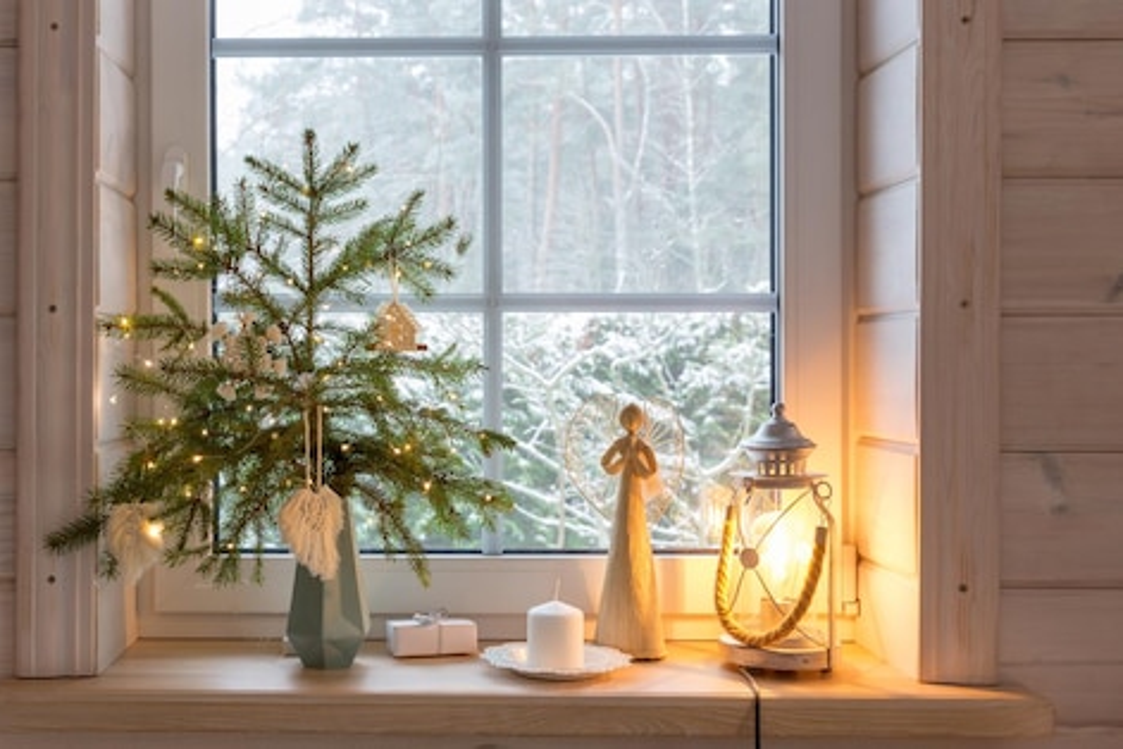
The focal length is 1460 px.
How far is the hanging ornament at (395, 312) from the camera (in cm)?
162.9
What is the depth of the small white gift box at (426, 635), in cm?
171.1
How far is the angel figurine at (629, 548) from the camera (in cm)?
168.8
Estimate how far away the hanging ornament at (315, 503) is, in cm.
155.6
